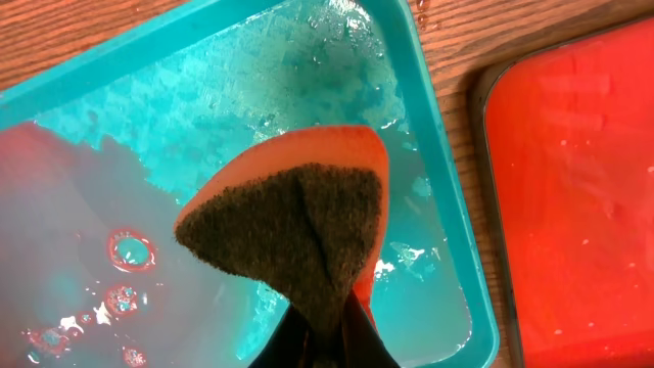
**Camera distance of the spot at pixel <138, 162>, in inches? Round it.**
Around 8in.

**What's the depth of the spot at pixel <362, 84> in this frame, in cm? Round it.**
That's 18cm.

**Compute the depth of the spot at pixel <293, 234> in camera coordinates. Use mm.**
Looks like 76mm.

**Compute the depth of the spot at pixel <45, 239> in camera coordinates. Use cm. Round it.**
That's 23cm.

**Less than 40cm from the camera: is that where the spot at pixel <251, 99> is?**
Yes

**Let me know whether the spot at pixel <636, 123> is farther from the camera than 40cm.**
No

